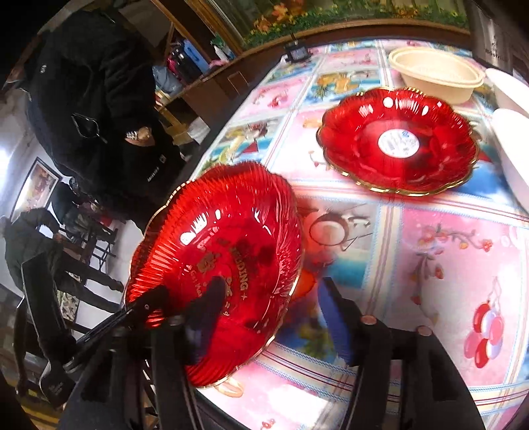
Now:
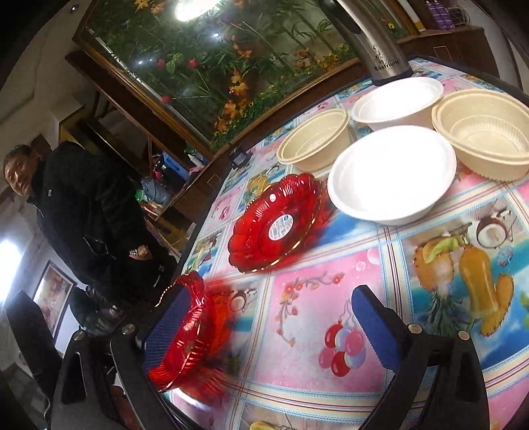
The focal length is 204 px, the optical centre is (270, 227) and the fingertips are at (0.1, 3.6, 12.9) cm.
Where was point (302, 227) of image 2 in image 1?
[435, 158]
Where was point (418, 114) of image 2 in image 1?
out of view
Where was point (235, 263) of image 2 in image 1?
[336, 165]
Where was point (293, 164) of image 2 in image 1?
[409, 78]
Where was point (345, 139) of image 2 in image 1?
[469, 92]
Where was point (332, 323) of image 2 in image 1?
[481, 301]
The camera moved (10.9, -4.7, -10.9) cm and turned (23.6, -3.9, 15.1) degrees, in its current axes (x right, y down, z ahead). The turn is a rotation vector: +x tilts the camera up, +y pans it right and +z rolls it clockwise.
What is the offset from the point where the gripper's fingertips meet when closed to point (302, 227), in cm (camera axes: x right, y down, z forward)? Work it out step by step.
Same point in image 1: (435, 158)
Lens distortion: too large to triangulate
Depth ≈ 26.0 cm
Right of the camera = (x − centre x) × depth ÷ focal length = (302 − 270) × 26.0 ÷ 204 = 4.1 cm
Down from the camera = (y − centre y) × depth ÷ focal length = (227 − 227) × 26.0 ÷ 204 = 0.0 cm
Offset = (right, down, depth) − fingertips = (4.1, 0.0, 26.0) − (0.1, 3.6, 12.9) = (4.0, -3.6, 13.1) cm
Is that point where the fingertips would close? no
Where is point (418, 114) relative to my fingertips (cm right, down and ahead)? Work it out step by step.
Same point in image 1: out of view, so can't triangulate
Depth ≈ 15.4 cm
Right of the camera ≈ 16.4 cm
Down from the camera ≈ -12.6 cm
Offset = (right, down, depth) − fingertips = (16.4, -12.6, 15.4) − (0.1, 3.6, 12.9) = (16.3, -16.2, 2.5) cm
Is that point where the fingertips would close? no
